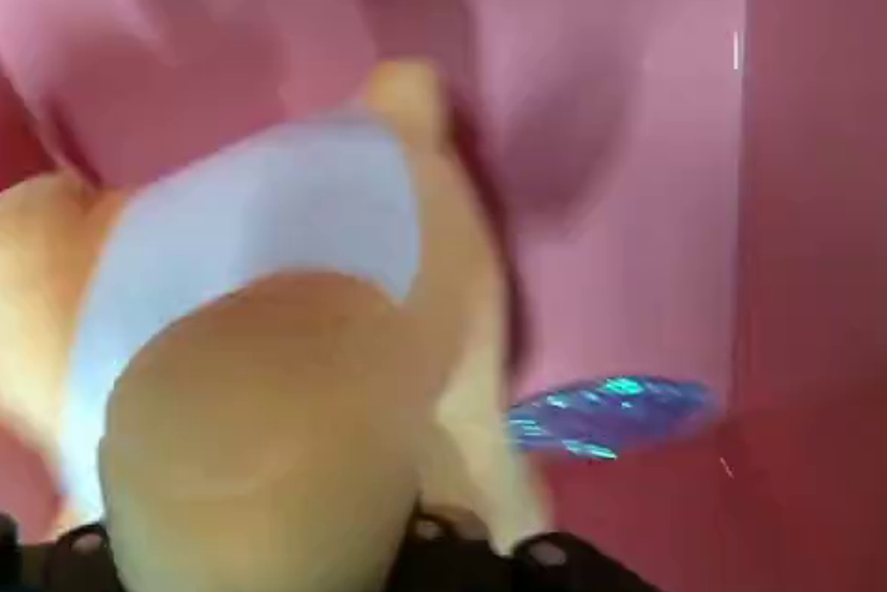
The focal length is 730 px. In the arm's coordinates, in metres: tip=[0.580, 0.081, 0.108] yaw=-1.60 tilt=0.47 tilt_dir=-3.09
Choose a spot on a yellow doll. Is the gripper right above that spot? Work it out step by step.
Yellow doll: pixel (245, 348)
Where the gripper would land: (339, 203)
Offset right in the picture ≈ -0.011 m
Offset up in the picture ≈ 0.055 m, after correcting for the viewing angle (in raw pixels, the point is below the landing spot)
Picture right, in the arm's axes = (cos(yaw), sin(yaw)) = (cos(-1.60), sin(-1.60)) = (-0.029, -1.000)
Picture up, in the arm's axes = (-sin(yaw), cos(yaw)) = (1.000, -0.029)
Move = offset right · picture right + offset up · picture up = -0.011 · (-0.029, -1.000) + 0.055 · (1.000, -0.029) = (0.055, 0.009) m
New position = tip + move = (0.580, 0.081) + (0.055, 0.009) = (0.635, 0.090) m
Length of the move = √(0.055² + 0.009²) = 0.056 m
Lined up (within 0.02 m)? 0.056 ≥ 0.02, so no
